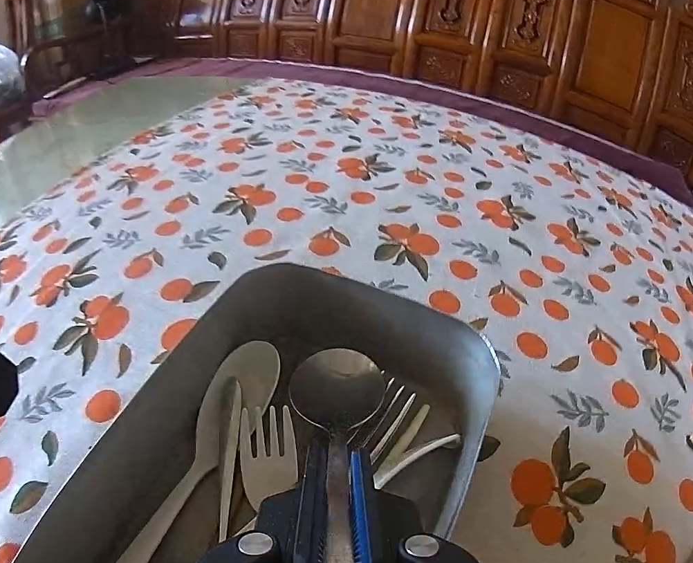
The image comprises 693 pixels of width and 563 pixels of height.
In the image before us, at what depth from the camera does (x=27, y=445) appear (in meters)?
0.170

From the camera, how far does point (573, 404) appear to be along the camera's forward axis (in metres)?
0.212

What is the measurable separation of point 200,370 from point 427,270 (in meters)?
0.170

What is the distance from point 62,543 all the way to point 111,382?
111 mm

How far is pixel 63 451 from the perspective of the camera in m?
0.171

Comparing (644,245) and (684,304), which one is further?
(644,245)

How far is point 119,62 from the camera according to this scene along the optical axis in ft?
4.591

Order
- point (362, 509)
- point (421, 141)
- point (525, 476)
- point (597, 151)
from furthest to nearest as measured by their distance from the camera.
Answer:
1. point (597, 151)
2. point (421, 141)
3. point (525, 476)
4. point (362, 509)

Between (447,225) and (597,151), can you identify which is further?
(597,151)

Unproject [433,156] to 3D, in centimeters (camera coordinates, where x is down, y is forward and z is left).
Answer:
(-13.6, 43.9, -9.2)

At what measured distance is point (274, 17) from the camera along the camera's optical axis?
126.0 centimetres

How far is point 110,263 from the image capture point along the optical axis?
0.935 feet

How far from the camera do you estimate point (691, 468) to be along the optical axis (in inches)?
6.97

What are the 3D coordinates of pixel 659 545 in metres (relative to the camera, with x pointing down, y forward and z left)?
(0.126, 0.144, -0.167)

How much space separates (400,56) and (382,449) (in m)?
1.246

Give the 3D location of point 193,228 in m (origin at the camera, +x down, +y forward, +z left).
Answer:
(-0.044, 0.317, 0.118)

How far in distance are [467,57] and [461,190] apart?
925 mm

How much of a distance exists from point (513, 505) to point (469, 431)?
45mm

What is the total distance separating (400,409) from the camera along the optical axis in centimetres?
19.9

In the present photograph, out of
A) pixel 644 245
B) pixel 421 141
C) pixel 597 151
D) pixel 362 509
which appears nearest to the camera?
pixel 362 509

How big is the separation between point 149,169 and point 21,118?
1463 mm

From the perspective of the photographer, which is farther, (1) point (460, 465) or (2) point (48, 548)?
(1) point (460, 465)

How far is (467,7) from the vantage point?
1.012 m
